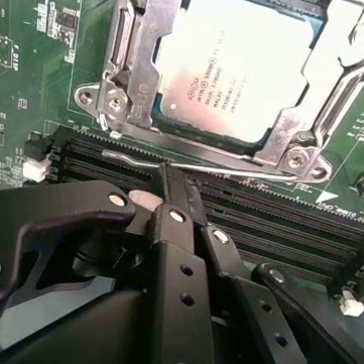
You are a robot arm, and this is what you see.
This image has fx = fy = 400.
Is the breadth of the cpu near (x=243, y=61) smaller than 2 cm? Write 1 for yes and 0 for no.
0
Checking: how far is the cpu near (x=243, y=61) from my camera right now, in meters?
Around 0.127 m.
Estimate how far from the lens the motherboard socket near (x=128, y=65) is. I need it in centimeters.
Its depth is about 13.7 cm.
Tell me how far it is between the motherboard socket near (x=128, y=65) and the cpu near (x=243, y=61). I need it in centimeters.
That's roughly 3.9 cm.
